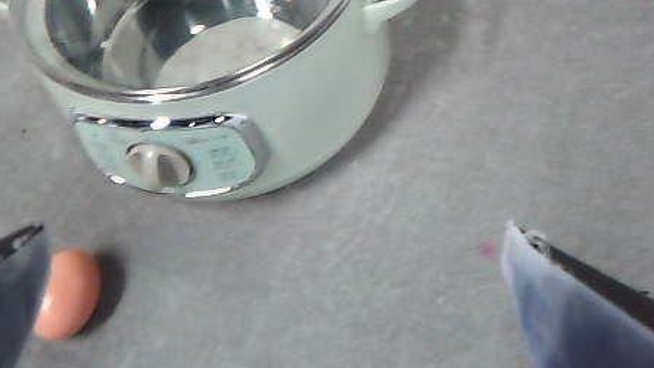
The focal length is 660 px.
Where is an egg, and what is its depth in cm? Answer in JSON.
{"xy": [71, 293], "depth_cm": 41.8}
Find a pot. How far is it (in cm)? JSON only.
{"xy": [196, 6], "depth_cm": 55.2}
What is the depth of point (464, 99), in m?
0.488
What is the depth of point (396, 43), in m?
0.532
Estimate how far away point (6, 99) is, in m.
0.575
